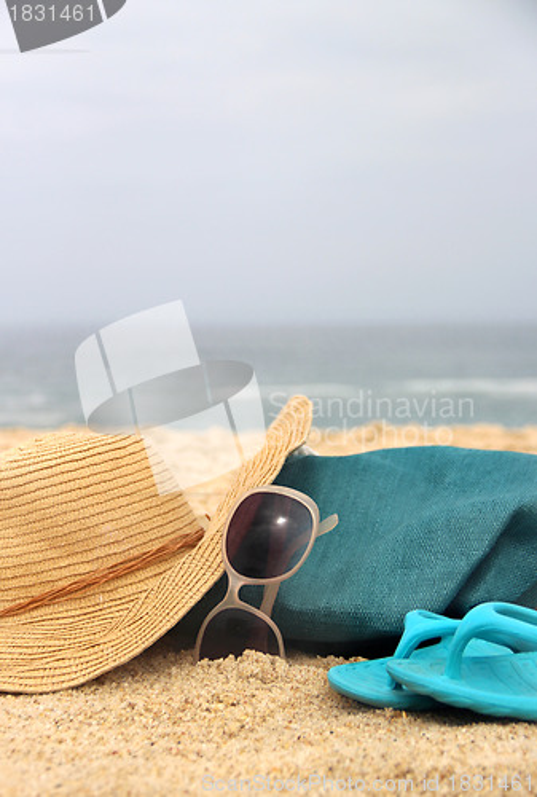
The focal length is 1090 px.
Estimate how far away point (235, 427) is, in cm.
95.6
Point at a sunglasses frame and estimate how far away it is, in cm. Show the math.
Position in the image: (265, 582)
Edges: (196, 662), (305, 494)
Size in the image = sqrt((305 - 196)^2 + (662 - 494)^2) = 200 px
Actual size: about 13.4 cm
Depth = focal length * actual size / size in the image = 1090 * 13.4 / 200 = 73.0 cm
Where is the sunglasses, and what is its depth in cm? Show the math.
Position in the image: (260, 561)
Edges: (223, 657), (290, 488)
Size in the image = sqrt((290 - 223)^2 + (657 - 488)^2) = 182 px
Actual size: about 12.3 cm
Depth = focal length * actual size / size in the image = 1090 * 12.3 / 182 = 73.7 cm
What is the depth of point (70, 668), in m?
0.712
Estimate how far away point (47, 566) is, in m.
0.773
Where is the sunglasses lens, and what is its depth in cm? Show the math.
Position in the image: (268, 534)
Edges: (236, 571), (300, 501)
Size in the image = sqrt((300 - 236)^2 + (571 - 501)^2) = 95 px
Actual size: about 6.4 cm
Depth = focal length * actual size / size in the image = 1090 * 6.4 / 95 = 73.4 cm
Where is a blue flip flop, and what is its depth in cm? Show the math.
Position in the image: (407, 649)
Edges: (341, 694), (488, 643)
Size in the image = sqrt((488 - 341)^2 + (694 - 643)^2) = 156 px
Actual size: about 9.3 cm
Depth = focal length * actual size / size in the image = 1090 * 9.3 / 156 = 65.0 cm
